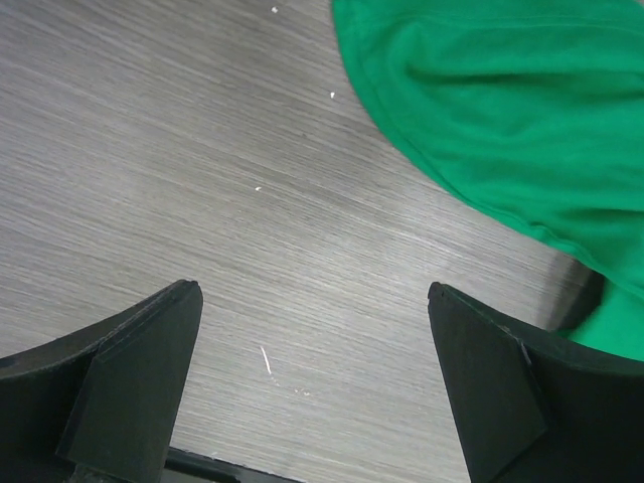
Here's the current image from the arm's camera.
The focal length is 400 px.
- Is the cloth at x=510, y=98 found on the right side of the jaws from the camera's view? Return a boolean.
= True
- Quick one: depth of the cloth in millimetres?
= 232
